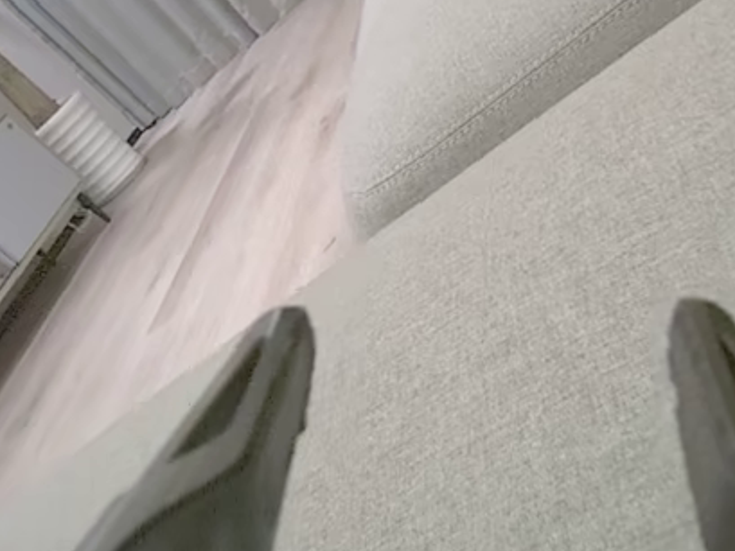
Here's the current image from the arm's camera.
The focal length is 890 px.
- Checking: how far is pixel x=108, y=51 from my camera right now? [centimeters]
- Its depth is about 407.1 cm.
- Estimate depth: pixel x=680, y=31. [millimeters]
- Looks like 371 mm.
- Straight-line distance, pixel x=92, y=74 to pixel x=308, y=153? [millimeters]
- I get 2375 mm.
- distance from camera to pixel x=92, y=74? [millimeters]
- I'd estimate 4140 mm.
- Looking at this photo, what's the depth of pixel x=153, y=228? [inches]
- The depth is 106.7 in.
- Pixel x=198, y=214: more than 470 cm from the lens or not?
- Nope.
